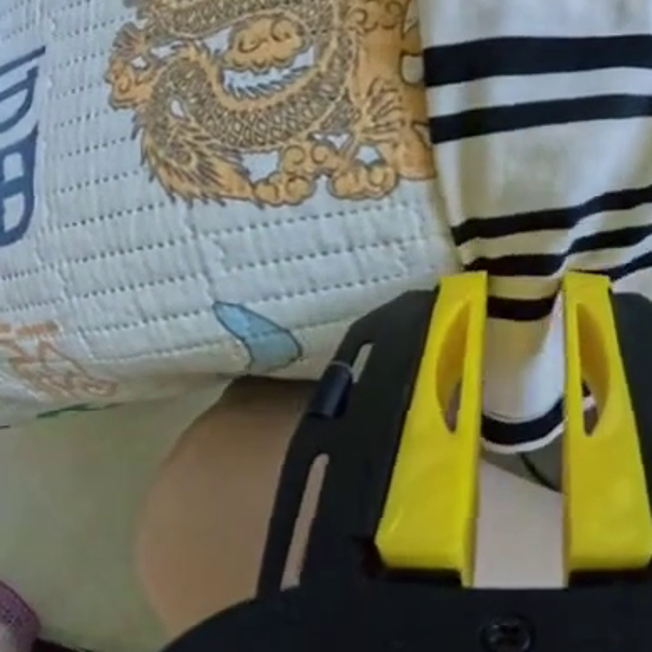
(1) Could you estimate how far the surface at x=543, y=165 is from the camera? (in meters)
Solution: 0.128 meters
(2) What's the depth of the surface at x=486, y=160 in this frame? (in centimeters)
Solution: 13.3 centimeters
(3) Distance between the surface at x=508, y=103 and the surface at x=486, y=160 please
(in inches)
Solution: 0.8 inches
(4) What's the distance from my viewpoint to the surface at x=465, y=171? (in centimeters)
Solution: 13.7 centimeters
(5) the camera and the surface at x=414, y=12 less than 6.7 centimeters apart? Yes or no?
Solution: no
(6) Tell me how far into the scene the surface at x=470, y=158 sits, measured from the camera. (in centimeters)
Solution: 13.5 centimeters
